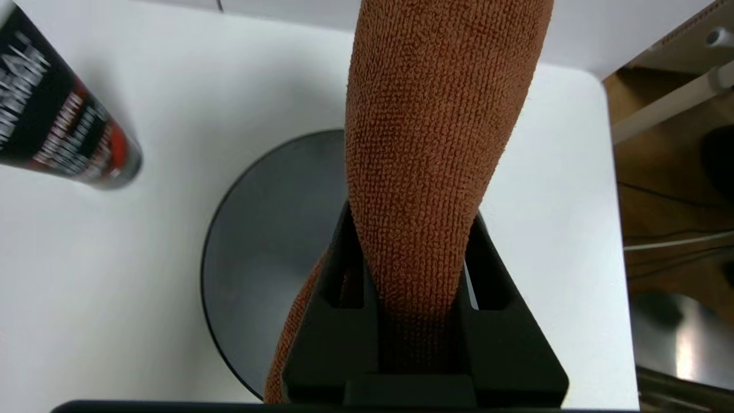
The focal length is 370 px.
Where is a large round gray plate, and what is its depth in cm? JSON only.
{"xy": [273, 222], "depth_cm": 29.1}
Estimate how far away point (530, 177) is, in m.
0.359
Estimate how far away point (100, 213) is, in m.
0.282
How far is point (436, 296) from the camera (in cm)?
9.0
